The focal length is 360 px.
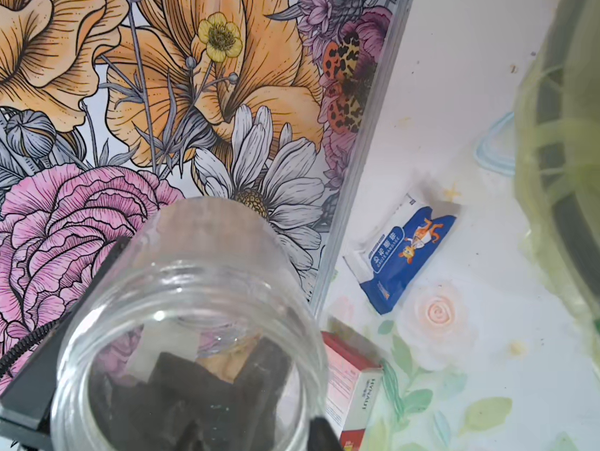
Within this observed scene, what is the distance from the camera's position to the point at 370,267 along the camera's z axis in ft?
1.571

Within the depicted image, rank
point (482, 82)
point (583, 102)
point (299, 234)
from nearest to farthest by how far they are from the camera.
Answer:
point (583, 102) < point (482, 82) < point (299, 234)

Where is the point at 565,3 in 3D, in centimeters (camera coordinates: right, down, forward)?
(9.5, -7.5, 14.4)

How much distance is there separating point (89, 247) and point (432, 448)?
0.450 meters

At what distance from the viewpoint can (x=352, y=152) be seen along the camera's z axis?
597 mm

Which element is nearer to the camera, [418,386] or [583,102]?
[583,102]

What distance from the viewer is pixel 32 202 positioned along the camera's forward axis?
0.386 meters

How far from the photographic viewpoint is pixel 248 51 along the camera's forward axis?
0.496 m

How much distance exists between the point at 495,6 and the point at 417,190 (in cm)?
21.6

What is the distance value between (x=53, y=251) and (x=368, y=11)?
570mm

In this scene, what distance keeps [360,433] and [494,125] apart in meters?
0.371

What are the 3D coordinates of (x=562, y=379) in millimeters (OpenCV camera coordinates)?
(222, 123, 341)

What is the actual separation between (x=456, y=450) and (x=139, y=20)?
56.6 cm

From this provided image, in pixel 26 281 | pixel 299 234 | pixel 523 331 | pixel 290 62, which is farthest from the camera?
pixel 299 234

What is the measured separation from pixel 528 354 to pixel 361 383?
174 millimetres

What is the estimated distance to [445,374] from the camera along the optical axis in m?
0.413

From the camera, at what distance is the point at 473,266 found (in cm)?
41.4

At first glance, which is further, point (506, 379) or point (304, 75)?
point (304, 75)

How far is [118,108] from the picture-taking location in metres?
0.419

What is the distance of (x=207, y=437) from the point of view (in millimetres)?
101

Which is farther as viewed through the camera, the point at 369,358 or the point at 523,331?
the point at 369,358

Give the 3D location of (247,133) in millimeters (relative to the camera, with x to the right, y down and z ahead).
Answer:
(-79, -122, 515)

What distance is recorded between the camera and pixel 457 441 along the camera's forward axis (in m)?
0.392
